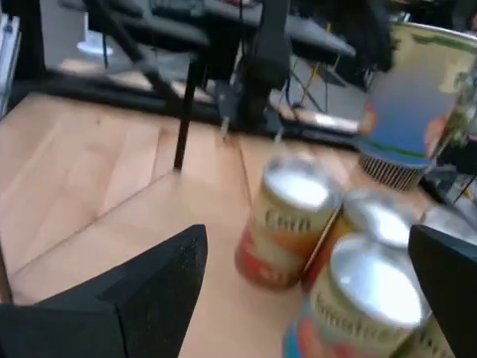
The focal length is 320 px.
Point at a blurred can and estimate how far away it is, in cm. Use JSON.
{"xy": [287, 231], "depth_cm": 24.5}
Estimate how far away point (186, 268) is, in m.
0.09
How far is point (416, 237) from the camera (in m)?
0.10
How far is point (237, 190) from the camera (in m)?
0.46
